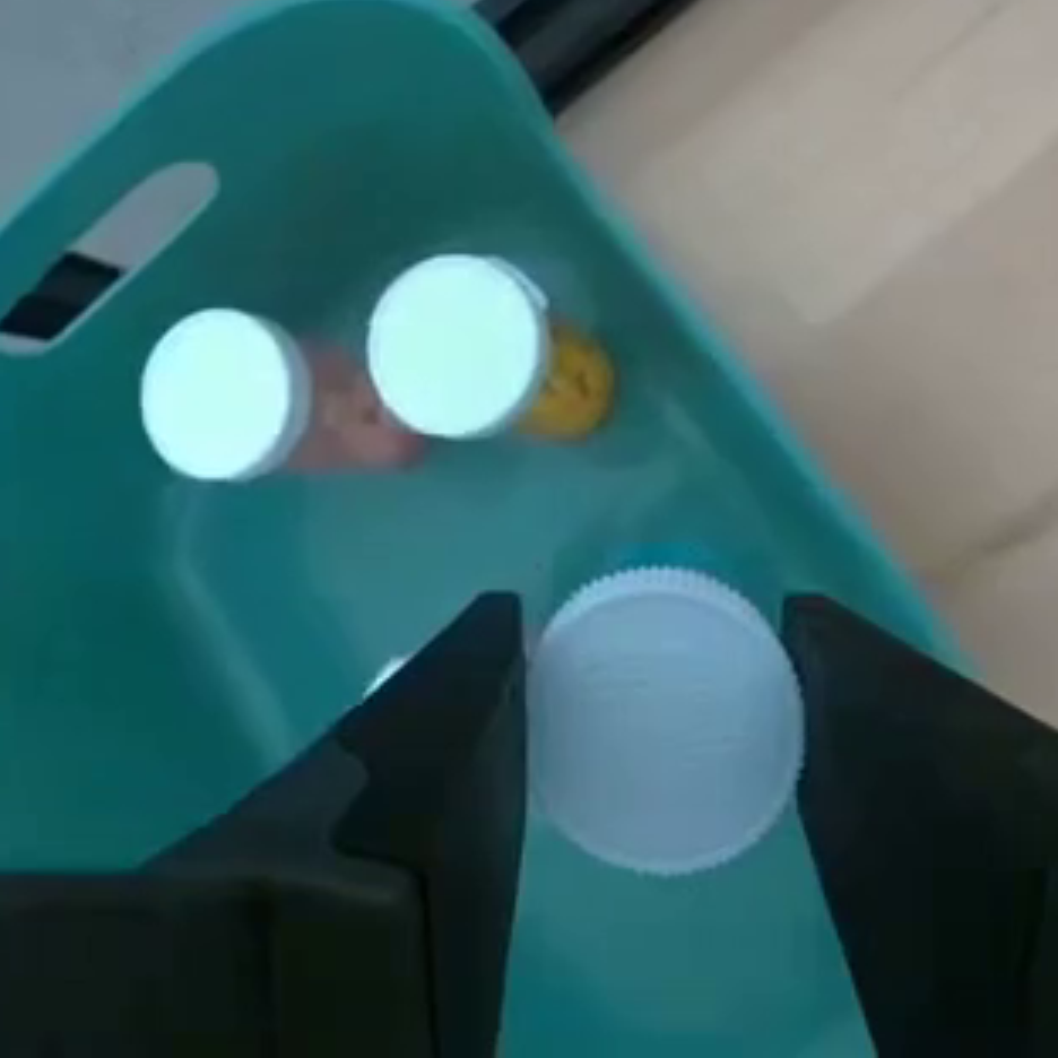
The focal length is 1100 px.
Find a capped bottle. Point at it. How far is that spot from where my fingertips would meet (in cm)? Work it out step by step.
Where the fingertips would meet: at (663, 649), depth ≈ 11.0 cm
Capped bottle: at (652, 723), depth ≈ 9.7 cm
Forward = object depth − fingertip depth = 9.7 − 11.0 = -1.3 cm
Right of the fingertips ≈ -0.2 cm
Down from the fingertips ≈ 0.4 cm
Straight-line distance = √(forward² + right² + down²) = √((-1.3)² + (-0.2)² + 0.4²) = 1.4 cm
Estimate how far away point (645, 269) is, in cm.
16.1
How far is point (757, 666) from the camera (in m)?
0.096
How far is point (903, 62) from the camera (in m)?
0.200
